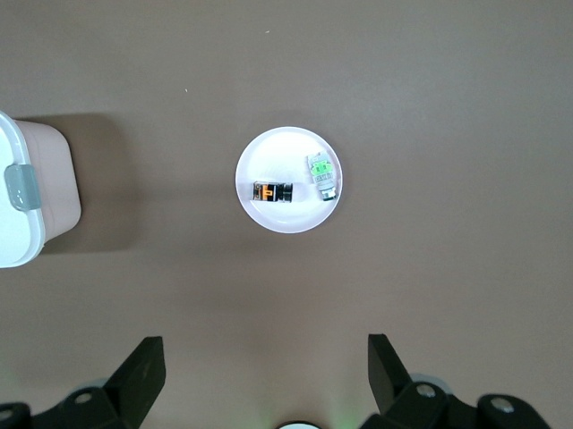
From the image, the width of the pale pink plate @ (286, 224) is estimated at 0.19 m.
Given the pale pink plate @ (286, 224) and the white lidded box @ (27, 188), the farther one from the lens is the pale pink plate.
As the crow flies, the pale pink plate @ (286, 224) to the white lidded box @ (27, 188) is 0.40 m.
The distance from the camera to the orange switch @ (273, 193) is 0.58 m.
